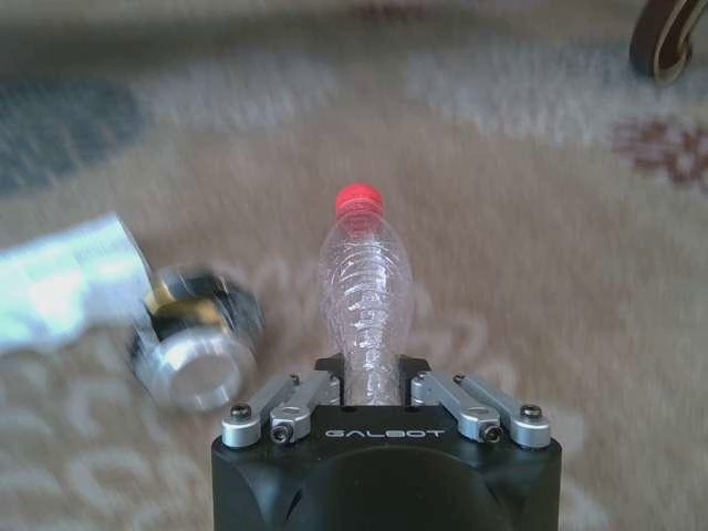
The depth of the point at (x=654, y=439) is 28.8 centimetres.
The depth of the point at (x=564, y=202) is 48.6 centimetres.
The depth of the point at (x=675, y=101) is 69.8 centimetres.
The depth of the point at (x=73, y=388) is 31.0 centimetres.
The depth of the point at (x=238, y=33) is 93.5 centimetres.
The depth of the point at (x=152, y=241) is 43.0 centimetres.
